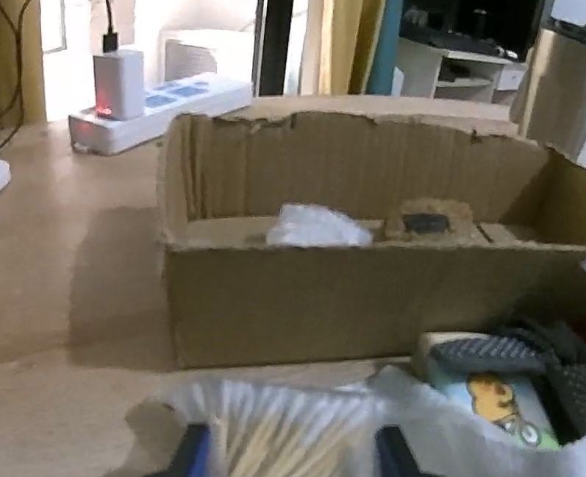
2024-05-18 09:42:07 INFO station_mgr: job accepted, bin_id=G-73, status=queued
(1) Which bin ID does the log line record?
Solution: G-73
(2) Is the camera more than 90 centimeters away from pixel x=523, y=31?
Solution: yes
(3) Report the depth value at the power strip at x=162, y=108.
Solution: roughly 38.0 centimeters
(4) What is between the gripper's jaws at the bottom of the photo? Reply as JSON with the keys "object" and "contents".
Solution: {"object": "see-through plastic bag", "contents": "thin pale sticks"}
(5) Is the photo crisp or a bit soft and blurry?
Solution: a bit soft and blurry
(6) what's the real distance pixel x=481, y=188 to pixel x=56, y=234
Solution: roughly 27.6 centimeters
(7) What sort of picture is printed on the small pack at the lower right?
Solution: an orange-yellow cartoon character
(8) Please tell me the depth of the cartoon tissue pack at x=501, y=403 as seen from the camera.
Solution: roughly 14.8 centimeters
